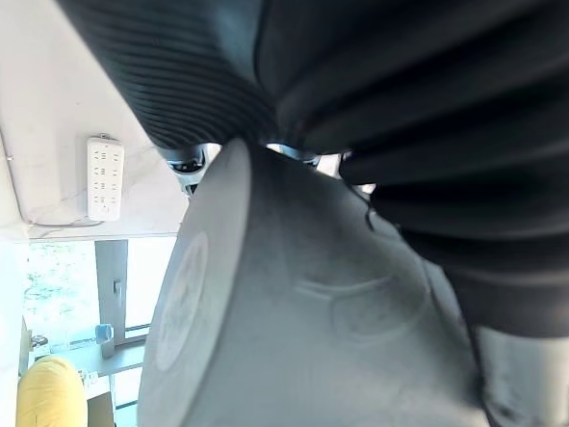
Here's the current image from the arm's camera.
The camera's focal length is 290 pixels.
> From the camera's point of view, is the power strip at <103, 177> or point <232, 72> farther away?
The power strip at <103, 177>
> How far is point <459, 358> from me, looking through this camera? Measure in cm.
7 centimeters
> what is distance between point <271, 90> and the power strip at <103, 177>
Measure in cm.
76 centimeters
